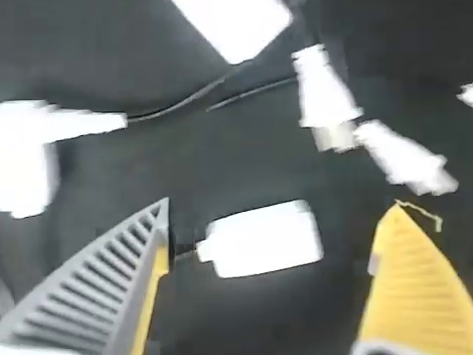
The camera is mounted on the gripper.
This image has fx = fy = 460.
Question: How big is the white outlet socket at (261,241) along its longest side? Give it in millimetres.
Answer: The real-world length of the white outlet socket at (261,241) comes to approximately 68 millimetres.

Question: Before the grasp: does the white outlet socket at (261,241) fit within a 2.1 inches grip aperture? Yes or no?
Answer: Yes.

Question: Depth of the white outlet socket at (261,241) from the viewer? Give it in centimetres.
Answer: From where the picture was taken, the white outlet socket at (261,241) is about 24 centimetres away.

